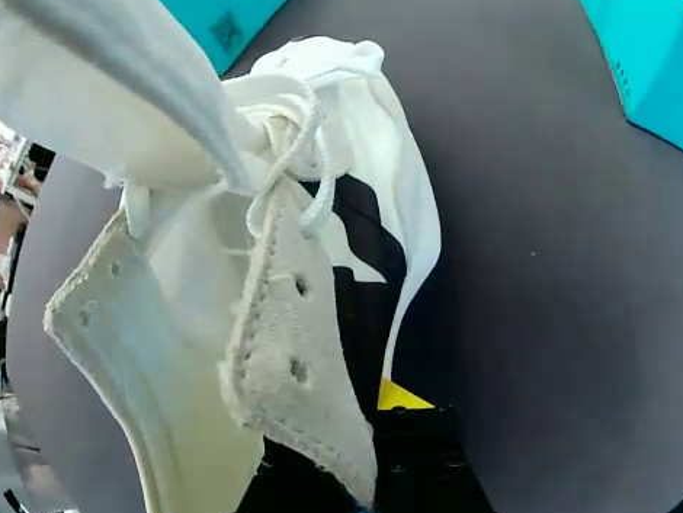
Query: Camera distance of the spot at pixel (587,141)?
(a) 5 cm (b) 9 cm (c) 16 cm (d) 29 cm
Result: c
Query: Determine whether the spot at pixel (574,448) or the spot at pixel (515,121) is closer to the camera.
(a) the spot at pixel (574,448) (b) the spot at pixel (515,121)
Result: a
Query: Given 30 cm, is the spot at pixel (471,153) nearer the camera than that?
(a) Yes (b) No
Result: a
Query: Work out how far the spot at pixel (600,304) is from the camera's viewpoint.
(a) 8 cm (b) 5 cm (c) 13 cm (d) 3 cm
Result: c
Query: What's the camera depth reading for the spot at pixel (500,334)?
(a) 15 cm (b) 8 cm (c) 28 cm (d) 52 cm
Result: a
Query: How far off is the spot at pixel (534,291) from whoever took this picture?
(a) 8 cm (b) 15 cm
Result: b
Query: Measure how far the spot at pixel (500,334) and the spot at pixel (600,304) are from each other.
(a) 22 cm (b) 13 cm (c) 4 cm (d) 7 cm
Result: d
